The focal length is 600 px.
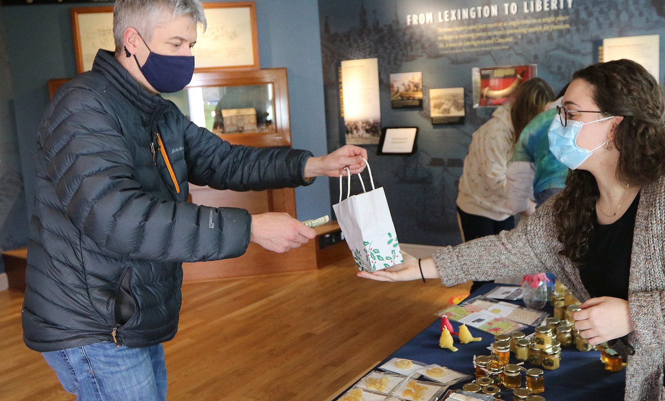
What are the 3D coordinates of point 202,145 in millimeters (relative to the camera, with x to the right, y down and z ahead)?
(-475, -202, 2245)

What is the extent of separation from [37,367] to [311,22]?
14.6 ft

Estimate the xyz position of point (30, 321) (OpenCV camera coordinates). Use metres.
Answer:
(-0.83, 0.33, 1.70)

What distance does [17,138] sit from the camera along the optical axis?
655cm

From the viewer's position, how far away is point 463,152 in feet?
19.4

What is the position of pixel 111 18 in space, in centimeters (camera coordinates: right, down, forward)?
(-237, -196, 673)

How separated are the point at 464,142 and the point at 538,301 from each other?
11.5 ft

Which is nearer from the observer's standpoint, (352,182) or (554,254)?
(554,254)

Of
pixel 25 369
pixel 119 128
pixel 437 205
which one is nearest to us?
pixel 119 128

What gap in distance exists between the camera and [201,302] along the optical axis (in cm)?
541

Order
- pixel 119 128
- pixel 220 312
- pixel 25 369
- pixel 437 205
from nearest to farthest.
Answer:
pixel 119 128 < pixel 25 369 < pixel 220 312 < pixel 437 205

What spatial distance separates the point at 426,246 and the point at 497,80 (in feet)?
6.17

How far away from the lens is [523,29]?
540cm

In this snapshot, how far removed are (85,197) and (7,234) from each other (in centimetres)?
569

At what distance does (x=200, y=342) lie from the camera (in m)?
4.43

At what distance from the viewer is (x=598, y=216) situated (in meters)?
1.76

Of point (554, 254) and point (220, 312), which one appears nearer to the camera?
point (554, 254)

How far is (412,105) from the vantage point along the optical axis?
244 inches

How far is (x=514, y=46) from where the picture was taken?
5472 mm

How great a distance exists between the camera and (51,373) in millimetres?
4095

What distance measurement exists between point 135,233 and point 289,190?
4.95 meters

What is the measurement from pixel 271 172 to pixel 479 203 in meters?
2.23
